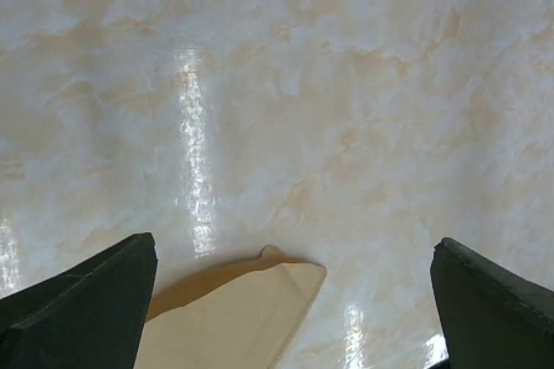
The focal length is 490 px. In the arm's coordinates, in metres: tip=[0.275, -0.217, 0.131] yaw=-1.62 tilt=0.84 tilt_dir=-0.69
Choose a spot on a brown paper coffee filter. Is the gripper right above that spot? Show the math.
Brown paper coffee filter: at (219, 331)
Going straight down, the gripper lands at: (162, 182)
Gap right in the picture ≈ 0.023 m
Gap up in the picture ≈ -0.086 m
Picture right, in the arm's axes = (cos(yaw), sin(yaw)) = (cos(-1.62), sin(-1.62)) = (-0.049, -0.999)
Picture up, in the arm's axes = (-sin(yaw), cos(yaw)) = (0.999, -0.049)
Move = gap right × picture right + gap up × picture up = 0.023 × (-0.049, -0.999) + (-0.086) × (0.999, -0.049) = (-0.087, -0.019) m
Target = tip + move = (0.275, -0.217) + (-0.087, -0.019) = (0.188, -0.236) m
Length of the move = √((-0.087)² + (-0.019)²) = 0.089 m
Lined up (within 0.02 m)? 0.089 ≥ 0.02, so no
